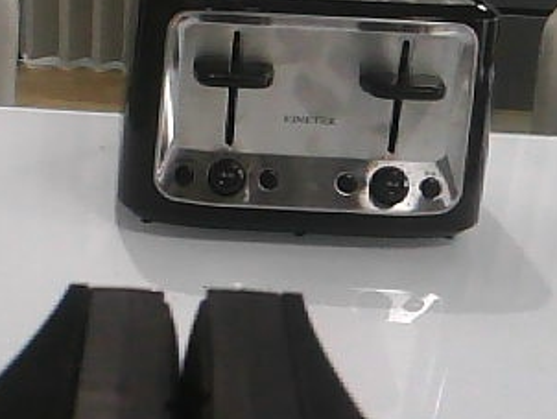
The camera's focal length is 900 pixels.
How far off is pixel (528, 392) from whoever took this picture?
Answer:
About 504 millimeters.
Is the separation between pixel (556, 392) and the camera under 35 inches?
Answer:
Yes.
